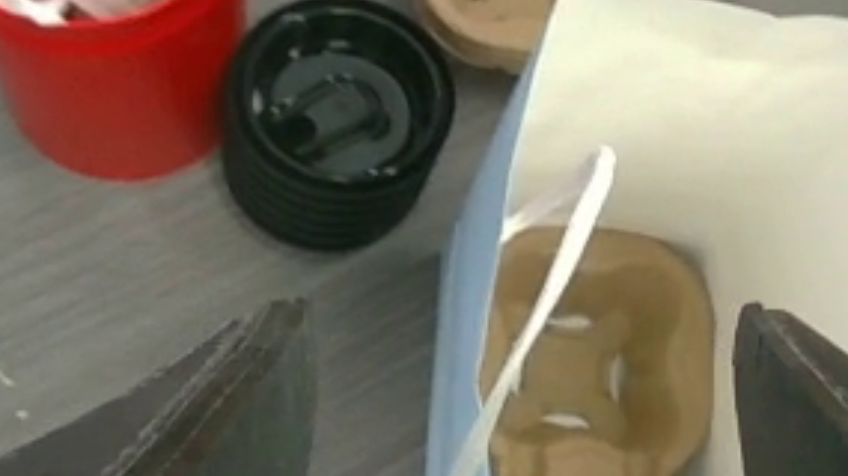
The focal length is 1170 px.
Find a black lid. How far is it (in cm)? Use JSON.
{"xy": [337, 96], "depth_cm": 48.0}
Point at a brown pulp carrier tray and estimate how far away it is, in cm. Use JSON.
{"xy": [608, 415], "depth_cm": 51.6}
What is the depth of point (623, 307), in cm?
52.3
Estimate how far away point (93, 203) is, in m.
0.504
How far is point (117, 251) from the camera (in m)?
0.499
